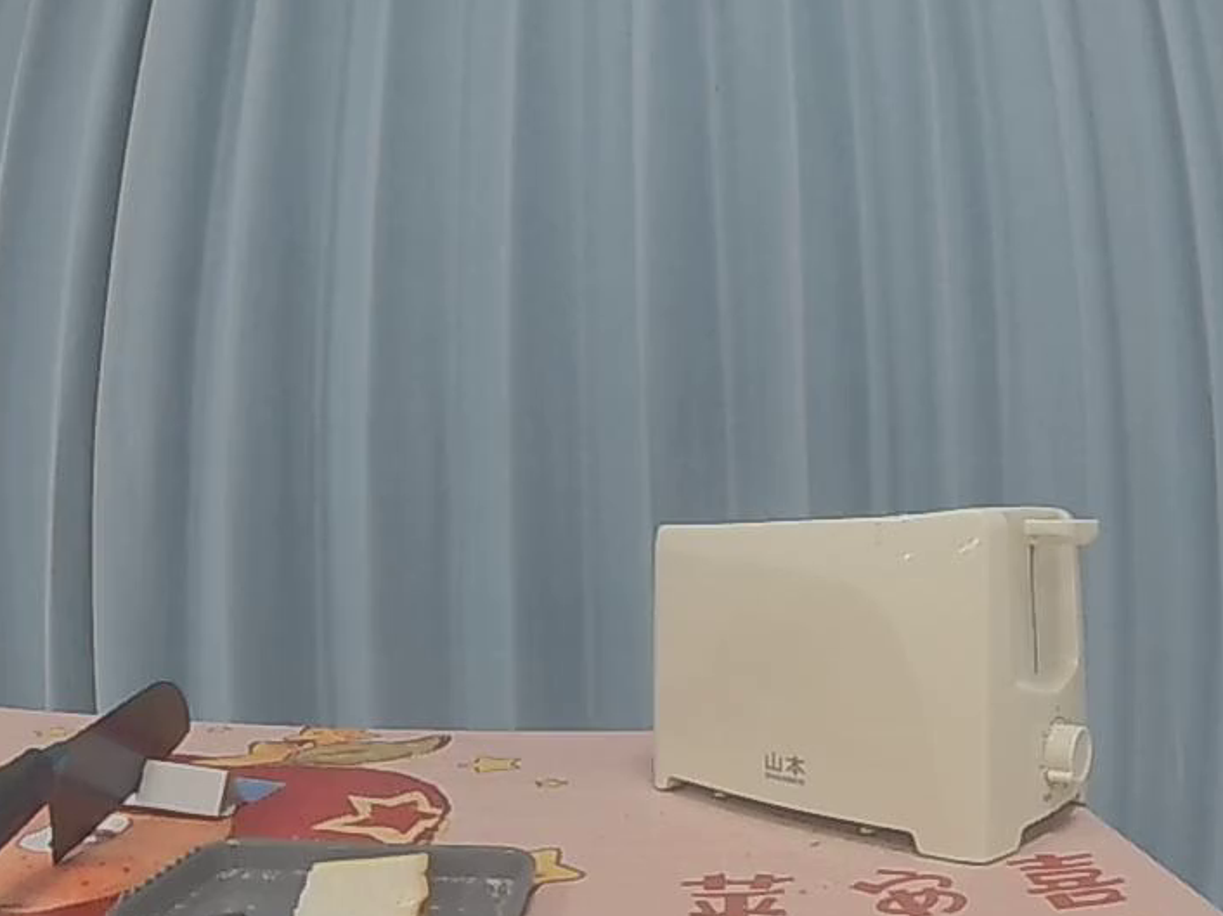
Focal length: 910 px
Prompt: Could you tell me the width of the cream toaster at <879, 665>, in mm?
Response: Looks like 149 millimeters.

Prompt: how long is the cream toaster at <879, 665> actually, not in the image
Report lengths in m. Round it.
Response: close to 0.23 meters

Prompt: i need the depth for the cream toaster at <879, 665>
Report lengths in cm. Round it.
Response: It's about 42 centimeters away.

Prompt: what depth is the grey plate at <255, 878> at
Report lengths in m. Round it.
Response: It's 0.36 meters away.

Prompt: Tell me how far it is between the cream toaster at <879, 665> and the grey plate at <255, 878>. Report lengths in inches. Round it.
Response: I get 12 inches.

